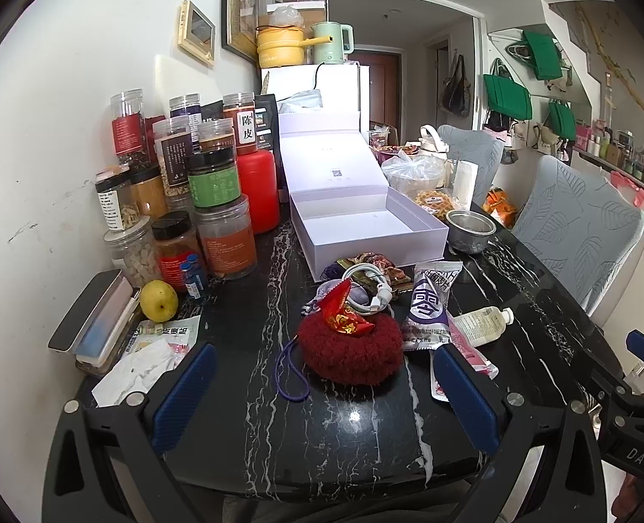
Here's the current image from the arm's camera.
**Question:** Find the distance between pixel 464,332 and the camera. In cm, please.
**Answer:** 26.3 cm

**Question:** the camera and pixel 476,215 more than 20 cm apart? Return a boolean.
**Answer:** true

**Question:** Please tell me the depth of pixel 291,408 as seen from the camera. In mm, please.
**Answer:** 212 mm

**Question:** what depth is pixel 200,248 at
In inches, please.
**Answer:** 14.1 in

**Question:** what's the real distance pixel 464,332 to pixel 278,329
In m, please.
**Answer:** 0.218 m

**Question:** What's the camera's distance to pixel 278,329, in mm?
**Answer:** 298 mm

